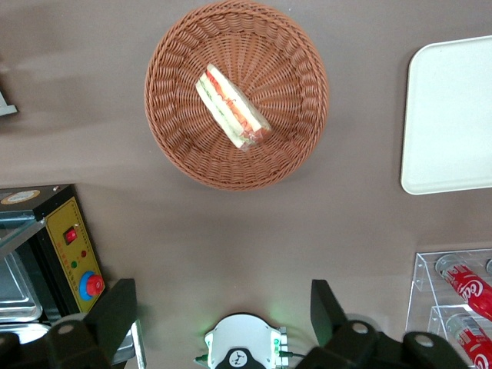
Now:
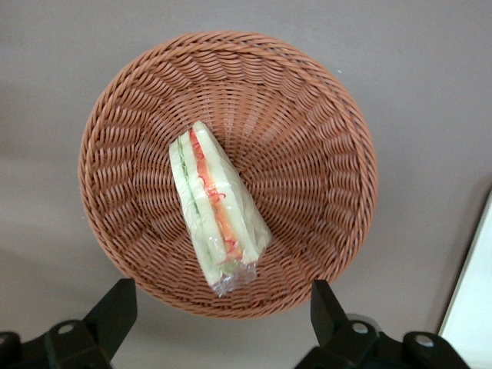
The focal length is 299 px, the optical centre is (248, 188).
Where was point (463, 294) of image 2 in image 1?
[409, 142]
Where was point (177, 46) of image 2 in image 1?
[188, 19]
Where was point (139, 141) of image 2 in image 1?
[175, 89]
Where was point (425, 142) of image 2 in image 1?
[357, 42]
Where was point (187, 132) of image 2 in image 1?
[204, 73]
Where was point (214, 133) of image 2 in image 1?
[220, 69]
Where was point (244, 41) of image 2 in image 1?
[225, 6]
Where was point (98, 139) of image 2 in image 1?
[153, 90]
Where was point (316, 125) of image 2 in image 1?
[282, 49]
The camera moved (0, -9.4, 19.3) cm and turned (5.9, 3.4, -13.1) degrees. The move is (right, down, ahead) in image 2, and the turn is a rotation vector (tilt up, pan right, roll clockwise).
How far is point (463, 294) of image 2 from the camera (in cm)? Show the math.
In image 1: (409, 142)
Lens distortion: small
Without the rotation = (409, 142) rotated by (-5.9, -3.4, 13.1) degrees = (389, 208)
Shift in y = 208 - 294 = -86 px
Pixels from centre = 208 - 188 = 20 px
Depth = (focal length * move down - pixels from centre * move ahead) / shift = (299 * (-9.4) - 20 * 19.3) / (-86) = (-2810.6 - 386) / (-86) = -3196.6 / (-86) = 37.2 cm
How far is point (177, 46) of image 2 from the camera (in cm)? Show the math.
In image 1: (188, 19)
Lens distortion: small
Without the rotation = (188, 19) rotated by (-5.9, -3.4, 13.1) degrees = (208, 45)
Shift in x = 208 - 177 = 31 px
Pixels from centre = 208 - 248 = -40 px
Depth = (focal length * move right - pixels from centre * move ahead) / shift = (299 * 0 - (-40) * 19.3) / 31 = (0 - (-772)) / 31 = 772 / 31 = 24.9 cm
